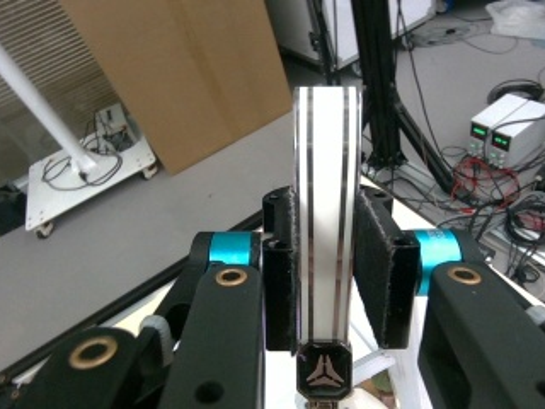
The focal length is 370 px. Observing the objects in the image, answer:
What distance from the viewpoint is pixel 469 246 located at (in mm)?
78

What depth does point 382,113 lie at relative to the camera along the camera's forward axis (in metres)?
1.257

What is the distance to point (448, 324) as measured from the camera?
61 millimetres

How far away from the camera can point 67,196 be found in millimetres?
1867

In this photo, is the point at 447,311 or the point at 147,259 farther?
the point at 147,259

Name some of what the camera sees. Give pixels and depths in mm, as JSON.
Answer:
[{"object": "white strap", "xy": [326, 186], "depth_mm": 85}, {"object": "dark tag", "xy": [322, 374], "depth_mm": 90}]

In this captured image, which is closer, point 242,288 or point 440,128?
point 242,288

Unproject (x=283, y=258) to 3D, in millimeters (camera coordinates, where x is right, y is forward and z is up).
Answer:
(2, 78, -11)

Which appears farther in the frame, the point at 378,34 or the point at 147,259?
the point at 147,259

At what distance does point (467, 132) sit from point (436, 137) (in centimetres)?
11.6

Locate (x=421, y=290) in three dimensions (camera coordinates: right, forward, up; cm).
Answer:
(3.2, 7.7, -1.8)

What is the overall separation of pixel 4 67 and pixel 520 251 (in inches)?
82.05

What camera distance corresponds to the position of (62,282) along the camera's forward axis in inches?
61.73

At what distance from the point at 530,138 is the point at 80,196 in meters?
1.905

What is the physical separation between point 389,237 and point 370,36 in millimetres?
1157

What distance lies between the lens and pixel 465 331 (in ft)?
0.180

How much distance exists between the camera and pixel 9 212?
191.5 centimetres

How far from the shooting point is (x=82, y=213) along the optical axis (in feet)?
6.164
